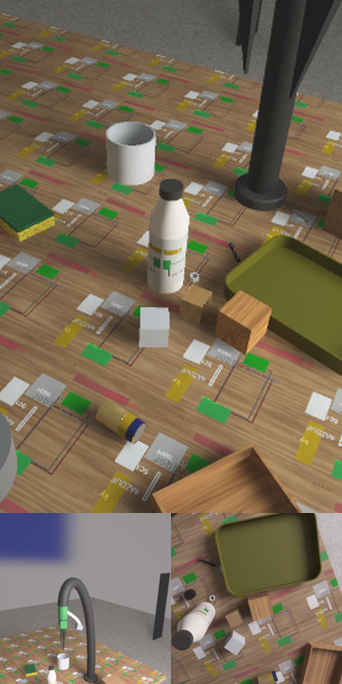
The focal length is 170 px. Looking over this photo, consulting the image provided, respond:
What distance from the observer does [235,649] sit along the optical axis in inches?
16.09

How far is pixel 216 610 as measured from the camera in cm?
42.2

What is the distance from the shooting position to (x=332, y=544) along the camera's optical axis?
1.226 metres

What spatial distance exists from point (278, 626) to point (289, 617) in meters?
0.036

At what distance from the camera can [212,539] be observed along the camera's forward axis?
38.7 cm

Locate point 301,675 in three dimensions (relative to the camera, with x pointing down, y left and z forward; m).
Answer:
(0.208, -0.122, 0.471)

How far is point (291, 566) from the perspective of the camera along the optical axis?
1.346 feet

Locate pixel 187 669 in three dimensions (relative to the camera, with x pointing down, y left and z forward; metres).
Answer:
(0.191, 0.185, 0.450)

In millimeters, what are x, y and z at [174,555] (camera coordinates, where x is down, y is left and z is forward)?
(-99, 190, 388)

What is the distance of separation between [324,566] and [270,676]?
0.306m

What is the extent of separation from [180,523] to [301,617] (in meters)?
0.365

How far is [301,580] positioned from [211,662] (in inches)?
12.34

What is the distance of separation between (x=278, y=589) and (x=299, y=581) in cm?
5.4

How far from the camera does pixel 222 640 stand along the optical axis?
1.443 ft

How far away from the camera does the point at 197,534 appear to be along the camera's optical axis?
0.383m

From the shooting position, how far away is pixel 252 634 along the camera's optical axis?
44.2 centimetres

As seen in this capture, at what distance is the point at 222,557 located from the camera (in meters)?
0.394

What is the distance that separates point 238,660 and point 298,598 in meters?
0.227
